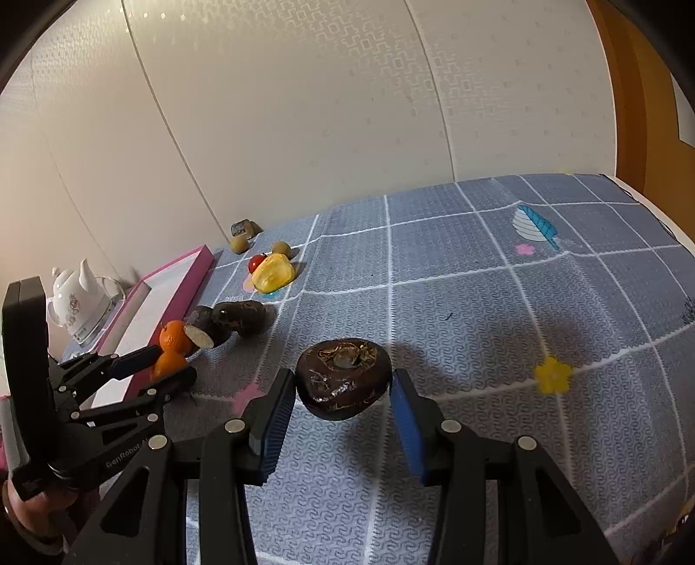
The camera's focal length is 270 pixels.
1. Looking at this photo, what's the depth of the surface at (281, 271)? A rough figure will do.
Relative to the camera, the surface at (281, 271) sits at a depth of 11in.
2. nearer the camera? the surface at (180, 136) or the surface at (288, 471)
Between the surface at (288, 471) and the surface at (180, 136), the nearer to the camera turns out to be the surface at (288, 471).
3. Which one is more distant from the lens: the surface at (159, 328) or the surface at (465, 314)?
Of the surface at (159, 328) and the surface at (465, 314), the camera is farther from the surface at (159, 328).
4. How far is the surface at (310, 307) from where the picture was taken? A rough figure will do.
The camera is separated from the surface at (310, 307) by 9in.
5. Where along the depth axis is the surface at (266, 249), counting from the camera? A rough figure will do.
From the viewpoint of this photo, the surface at (266, 249) is 14in away.
